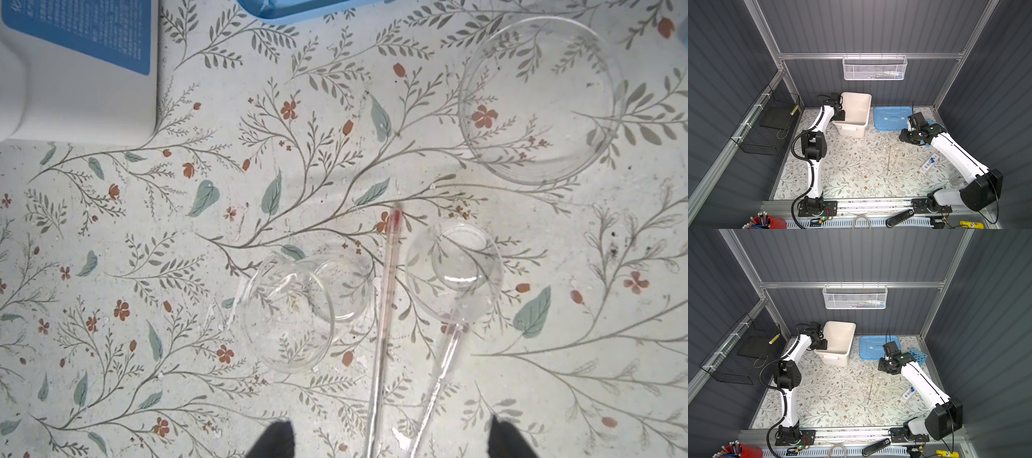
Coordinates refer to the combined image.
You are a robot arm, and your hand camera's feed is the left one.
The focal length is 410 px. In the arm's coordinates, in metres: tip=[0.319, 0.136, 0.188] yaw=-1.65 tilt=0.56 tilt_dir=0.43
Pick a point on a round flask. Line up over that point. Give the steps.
Round flask: at (454, 274)
Spot straight below the gripper: (466, 296)
Offset right in the image ≈ -0.008 m
Offset up in the image ≈ 0.013 m
Image right, in the arm's axes = (cos(yaw), sin(yaw)) = (cos(-1.65), sin(-1.65)) = (-0.079, -0.997)
Image up, in the arm's axes = (-sin(yaw), cos(yaw)) = (0.997, -0.079)
Move = offset right × image right + offset up × image up = -0.008 × (-0.079, -0.997) + 0.013 × (0.997, -0.079) = (0.014, 0.007) m
Target = tip + move = (0.319, 0.136) + (0.014, 0.007) = (0.333, 0.143) m
Distance to move = √(0.014² + 0.007²) = 0.016 m
Lined up before moving (within 0.02 m)? 0.016 < 0.02, so yes
